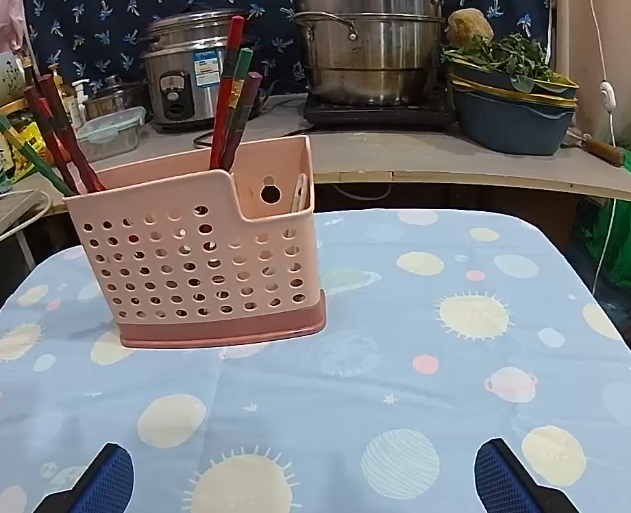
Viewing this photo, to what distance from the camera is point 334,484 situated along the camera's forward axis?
221mm

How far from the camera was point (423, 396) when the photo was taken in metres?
0.274

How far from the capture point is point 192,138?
0.820 m

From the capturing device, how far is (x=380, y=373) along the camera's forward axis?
0.970 feet

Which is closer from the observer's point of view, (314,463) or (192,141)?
(314,463)

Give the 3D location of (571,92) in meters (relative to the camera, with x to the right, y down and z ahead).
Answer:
(0.431, -0.299, 0.594)

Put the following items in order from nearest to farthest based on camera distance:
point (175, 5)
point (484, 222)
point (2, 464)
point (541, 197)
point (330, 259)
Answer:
point (2, 464), point (330, 259), point (484, 222), point (541, 197), point (175, 5)

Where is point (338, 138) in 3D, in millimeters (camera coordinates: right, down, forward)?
(40, -209, 729)

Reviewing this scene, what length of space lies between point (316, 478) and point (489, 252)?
31.6cm

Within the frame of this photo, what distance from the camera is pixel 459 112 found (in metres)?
0.711

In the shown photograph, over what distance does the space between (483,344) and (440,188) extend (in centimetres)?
35.4

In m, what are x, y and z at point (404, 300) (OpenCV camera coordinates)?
(0.079, 0.037, 0.370)

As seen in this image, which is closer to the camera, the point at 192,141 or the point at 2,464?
the point at 2,464

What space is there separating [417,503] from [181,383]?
19.5cm

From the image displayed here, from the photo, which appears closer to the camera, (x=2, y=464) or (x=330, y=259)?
(x=2, y=464)

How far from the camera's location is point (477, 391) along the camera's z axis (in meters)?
0.272

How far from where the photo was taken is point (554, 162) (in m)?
0.641

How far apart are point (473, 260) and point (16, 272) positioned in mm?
733

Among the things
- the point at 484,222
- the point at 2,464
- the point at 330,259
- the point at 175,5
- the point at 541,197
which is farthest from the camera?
the point at 175,5

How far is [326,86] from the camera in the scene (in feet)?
2.511

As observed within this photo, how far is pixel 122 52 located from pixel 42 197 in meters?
0.663

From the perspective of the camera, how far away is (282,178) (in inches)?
13.28

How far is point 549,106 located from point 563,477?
0.589 m
